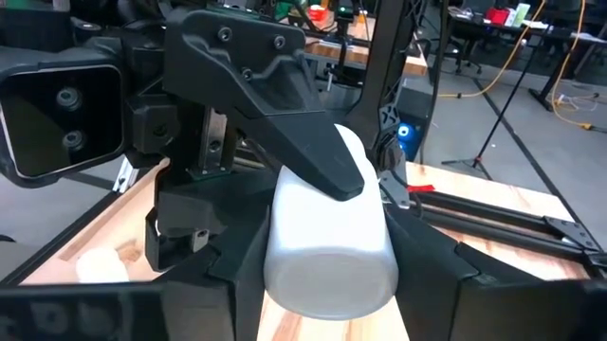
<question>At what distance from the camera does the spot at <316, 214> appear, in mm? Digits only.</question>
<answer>86</answer>
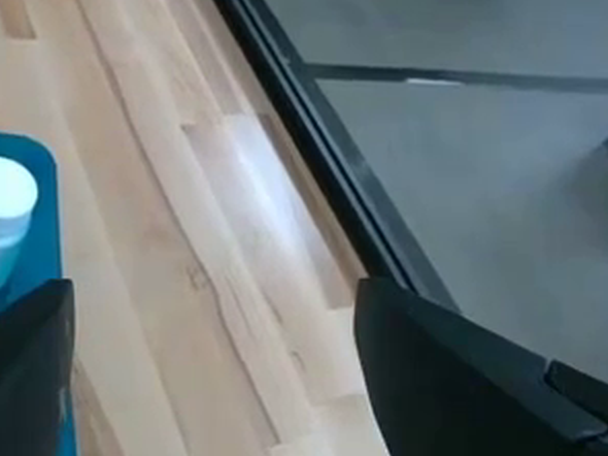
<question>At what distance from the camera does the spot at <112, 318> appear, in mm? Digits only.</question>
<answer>366</answer>
